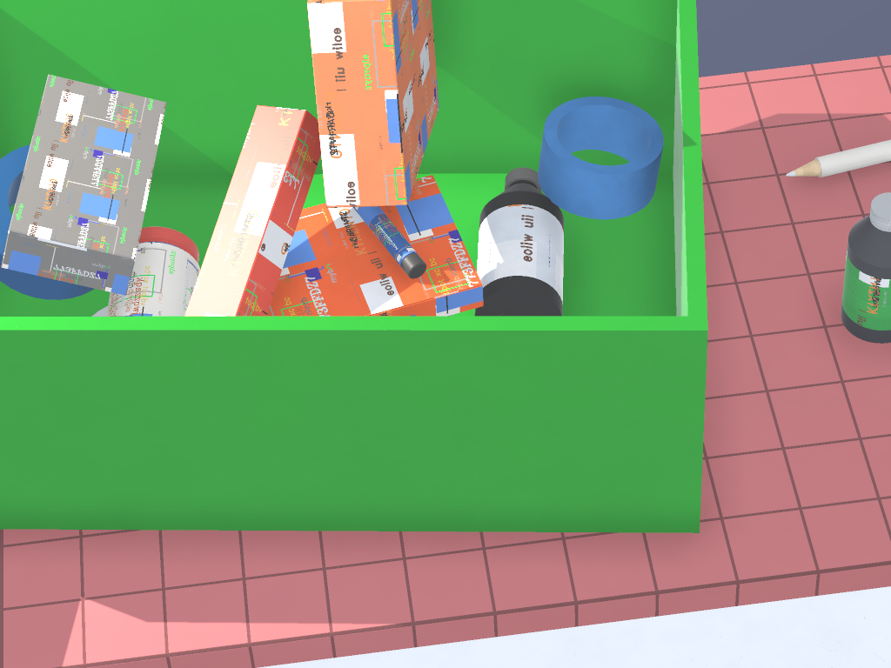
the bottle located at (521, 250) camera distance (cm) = 197
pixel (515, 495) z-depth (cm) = 184
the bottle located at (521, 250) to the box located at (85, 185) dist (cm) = 35
